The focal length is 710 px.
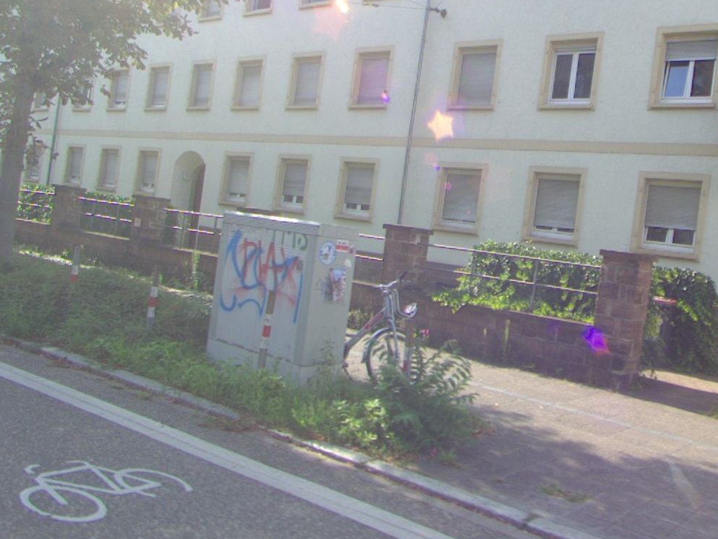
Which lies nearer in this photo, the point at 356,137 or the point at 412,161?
the point at 412,161

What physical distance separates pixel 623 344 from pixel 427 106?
11.5m

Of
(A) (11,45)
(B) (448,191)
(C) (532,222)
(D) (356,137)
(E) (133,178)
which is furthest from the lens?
(E) (133,178)

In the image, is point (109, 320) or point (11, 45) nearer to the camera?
point (109, 320)

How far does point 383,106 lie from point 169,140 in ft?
33.5

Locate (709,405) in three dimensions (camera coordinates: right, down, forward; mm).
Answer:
(4071, 1537, 7743)

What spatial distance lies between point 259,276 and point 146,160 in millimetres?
22466

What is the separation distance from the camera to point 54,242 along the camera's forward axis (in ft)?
60.3

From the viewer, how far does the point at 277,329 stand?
22.0 ft

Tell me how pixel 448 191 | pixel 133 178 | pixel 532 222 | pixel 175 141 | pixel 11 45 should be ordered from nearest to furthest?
1. pixel 11 45
2. pixel 532 222
3. pixel 448 191
4. pixel 175 141
5. pixel 133 178

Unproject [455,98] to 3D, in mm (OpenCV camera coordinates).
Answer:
(2485, -4201, 17926)

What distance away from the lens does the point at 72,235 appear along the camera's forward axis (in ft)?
58.1

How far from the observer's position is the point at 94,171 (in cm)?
3023

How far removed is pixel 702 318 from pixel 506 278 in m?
3.58

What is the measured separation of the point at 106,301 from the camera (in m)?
8.67

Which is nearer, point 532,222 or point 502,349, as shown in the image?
point 502,349

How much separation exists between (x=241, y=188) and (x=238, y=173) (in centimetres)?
51

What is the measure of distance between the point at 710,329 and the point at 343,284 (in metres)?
6.72

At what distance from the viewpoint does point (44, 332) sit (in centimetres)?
811

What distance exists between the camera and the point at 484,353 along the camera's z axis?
943 centimetres

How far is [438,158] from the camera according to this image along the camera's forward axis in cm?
1802

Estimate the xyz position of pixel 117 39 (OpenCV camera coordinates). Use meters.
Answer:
(-3.29, -3.11, 10.61)

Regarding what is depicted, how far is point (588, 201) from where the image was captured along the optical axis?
15.0m
